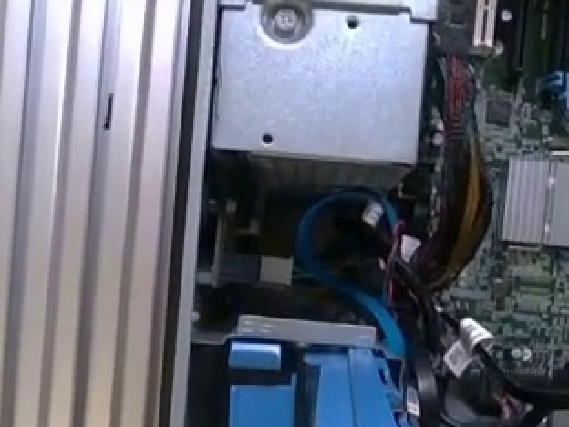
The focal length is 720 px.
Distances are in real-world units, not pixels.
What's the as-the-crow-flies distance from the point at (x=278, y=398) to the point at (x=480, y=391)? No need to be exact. 168mm
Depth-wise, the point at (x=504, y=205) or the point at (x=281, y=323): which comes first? The point at (x=281, y=323)
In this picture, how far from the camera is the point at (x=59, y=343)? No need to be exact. 385mm
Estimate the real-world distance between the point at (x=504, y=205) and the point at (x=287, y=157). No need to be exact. 168mm
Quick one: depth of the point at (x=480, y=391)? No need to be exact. 355mm
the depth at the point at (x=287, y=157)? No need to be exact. 225mm
